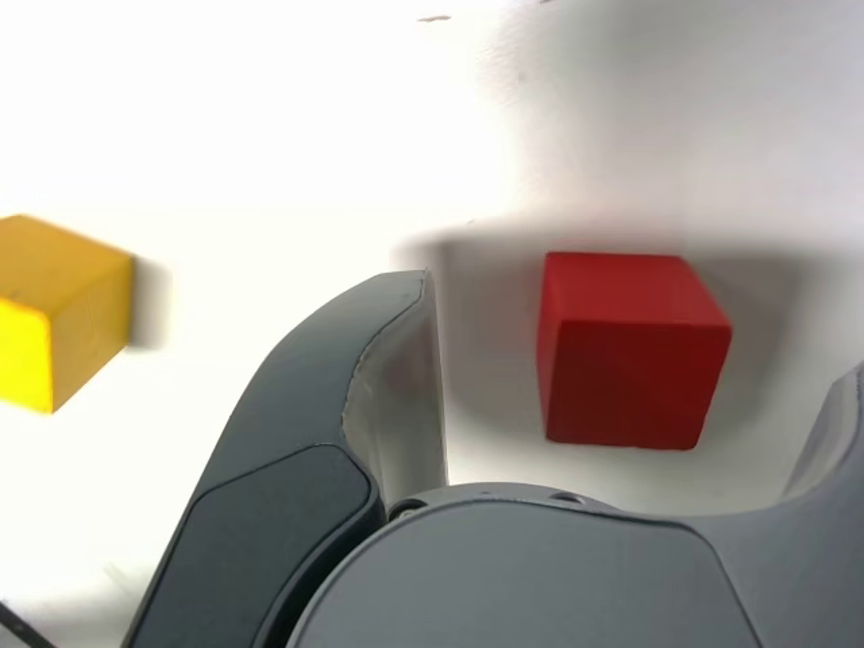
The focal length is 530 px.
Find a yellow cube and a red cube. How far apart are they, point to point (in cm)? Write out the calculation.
Yellow cube: pixel (56, 330), depth ≈ 14.5 cm
Red cube: pixel (628, 350), depth ≈ 12.7 cm
Difference in the image plane ≈ 15.2 cm
Depth difference = 14.5 − 12.7 = 1.8 cm
Distance = √(difference in the image plane² + depth difference²) = √(15.2² + 1.8²) = 15.3 cm
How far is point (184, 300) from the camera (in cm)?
18.1
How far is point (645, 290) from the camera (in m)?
0.136
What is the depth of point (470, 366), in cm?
18.3
